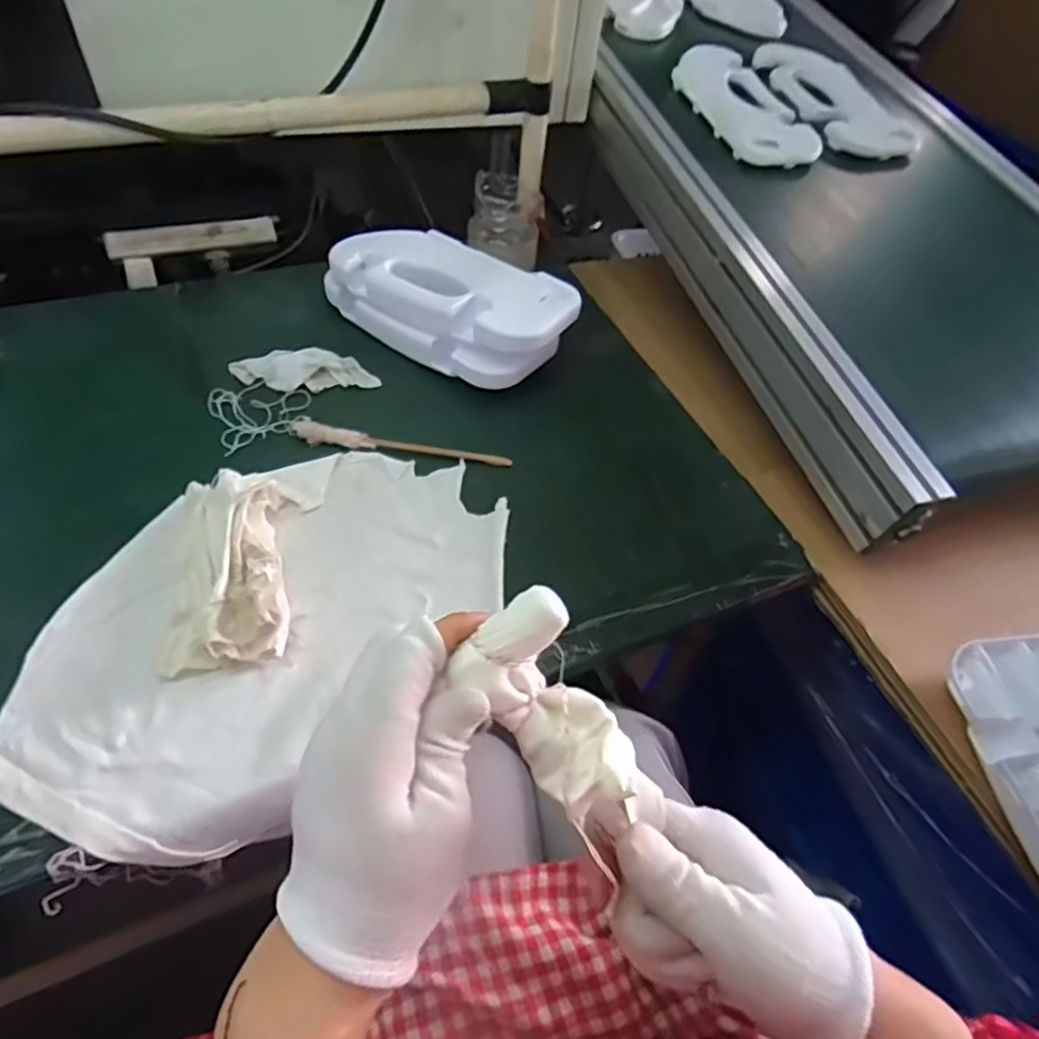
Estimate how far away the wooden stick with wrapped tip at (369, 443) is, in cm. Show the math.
Endpoints: (291, 424), (512, 466)
Physical span ≈ 21.3 cm
Apparent span = √((512 − 291)² + (466 − 424)²) = 225 px
Focal length ≈ 660 px
Distance = focal length × physical span / apparent span = 660 × 21.3 / 225 = 62.5 cm
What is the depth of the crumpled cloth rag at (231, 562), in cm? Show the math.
Endpoints: (260, 476), (220, 668)
Physical span ≈ 15.4 cm
Apparent span = √((260 − 220)² + (668 − 476)²) = 196 px
Distance = focal length × physical span / apparent span = 660 × 15.4 / 196 = 51.9 cm
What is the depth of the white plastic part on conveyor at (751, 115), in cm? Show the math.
Endpoints: (691, 47), (810, 165)
Physical span ≈ 21.3 cm
Apparent span = √((810 − 691)² + (165 − 47)²) = 168 px
Distance = focal length × physical span / apparent span = 660 × 21.3 / 168 = 83.7 cm
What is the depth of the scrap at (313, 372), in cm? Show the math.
Endpoints: (228, 365), (381, 383)
Physical span ≈ 16.0 cm
Apparent span = √((381 − 228)² + (383 − 365)²) = 154 px
Distance = focal length × physical span / apparent span = 660 × 16.0 / 154 = 68.6 cm
